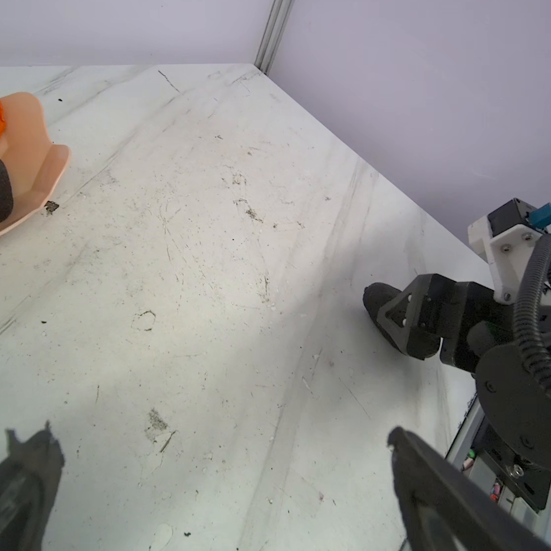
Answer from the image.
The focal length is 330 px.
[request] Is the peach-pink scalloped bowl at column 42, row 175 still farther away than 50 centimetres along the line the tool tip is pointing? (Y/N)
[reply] N
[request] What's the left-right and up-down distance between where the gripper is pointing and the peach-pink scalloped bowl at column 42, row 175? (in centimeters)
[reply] Adjust 17.9 centimetres left and 1.1 centimetres up.
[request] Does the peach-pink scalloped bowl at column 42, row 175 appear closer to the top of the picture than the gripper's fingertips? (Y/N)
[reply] Y.
